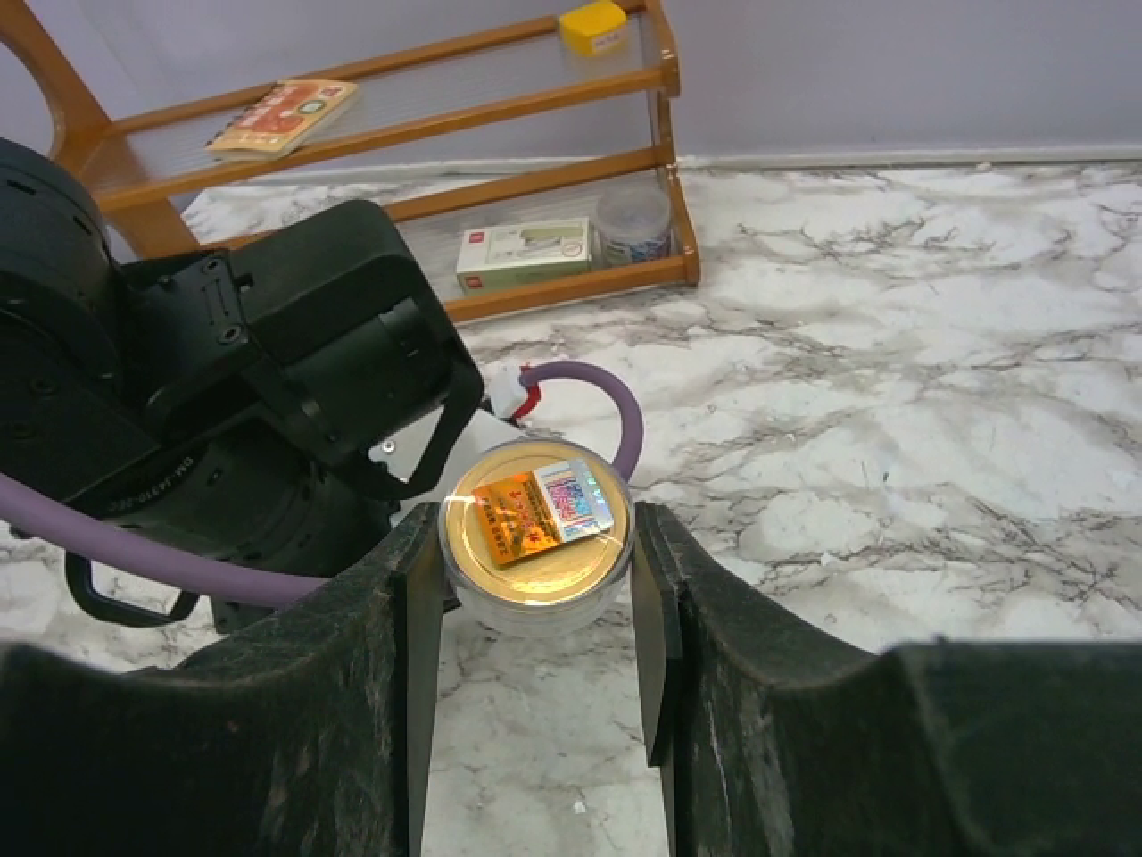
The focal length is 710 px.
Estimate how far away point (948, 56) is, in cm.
57.4
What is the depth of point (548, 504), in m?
0.140
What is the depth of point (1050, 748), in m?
0.031
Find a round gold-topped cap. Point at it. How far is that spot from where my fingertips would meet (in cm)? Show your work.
Where the fingertips would meet: pixel (542, 518), depth ≈ 14.9 cm
Round gold-topped cap: pixel (557, 575), depth ≈ 13.2 cm
Ahead = object depth − fingertip depth = 13.2 − 14.9 = -1.7 cm
Right of the fingertips ≈ 0.4 cm
Down from the fingertips ≈ 0.9 cm
Distance = √(ahead² + right² + down²) = √((-1.7)² + 0.4² + 0.9²) = 2.0 cm
